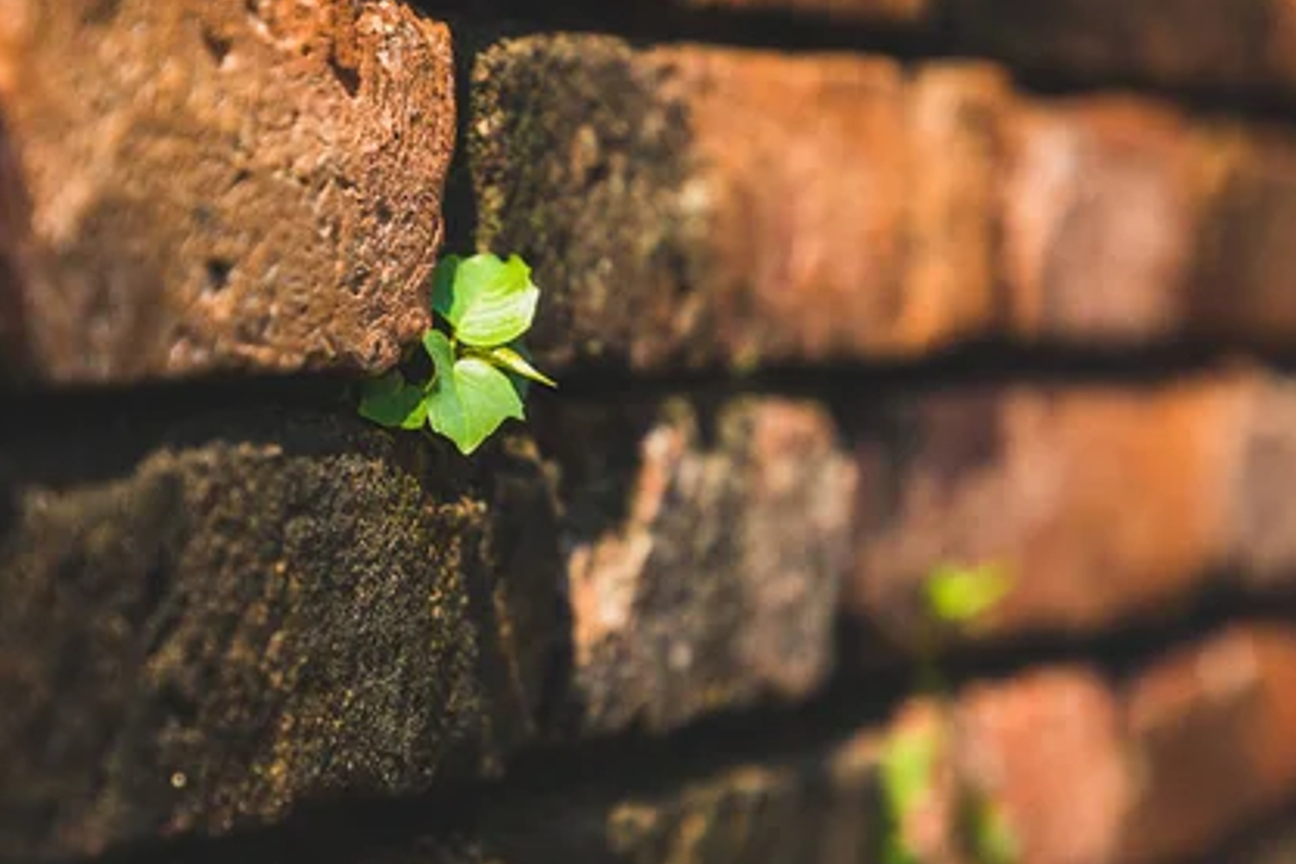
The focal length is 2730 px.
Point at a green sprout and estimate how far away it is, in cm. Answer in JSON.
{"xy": [467, 355], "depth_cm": 58.4}
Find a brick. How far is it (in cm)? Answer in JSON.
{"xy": [735, 197], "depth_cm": 67.0}
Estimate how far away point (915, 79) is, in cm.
73.9
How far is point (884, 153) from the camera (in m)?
0.722
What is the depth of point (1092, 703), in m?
0.831
